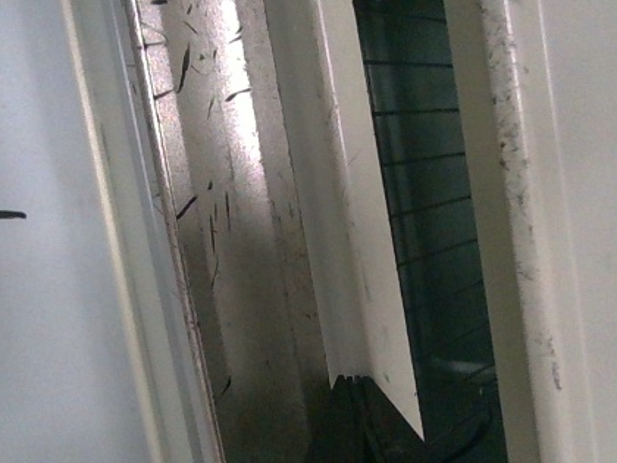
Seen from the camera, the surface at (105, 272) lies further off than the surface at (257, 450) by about 0.152 meters.
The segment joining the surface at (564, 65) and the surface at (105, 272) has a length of 0.199 meters.
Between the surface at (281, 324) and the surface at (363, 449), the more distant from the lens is the surface at (281, 324).
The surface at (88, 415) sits 0.242 meters from the camera.
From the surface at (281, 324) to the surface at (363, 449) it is 0.028 meters.
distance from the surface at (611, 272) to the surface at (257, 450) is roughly 0.079 meters
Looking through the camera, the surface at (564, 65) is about 0.111 meters away.
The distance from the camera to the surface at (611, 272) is 0.120 meters.
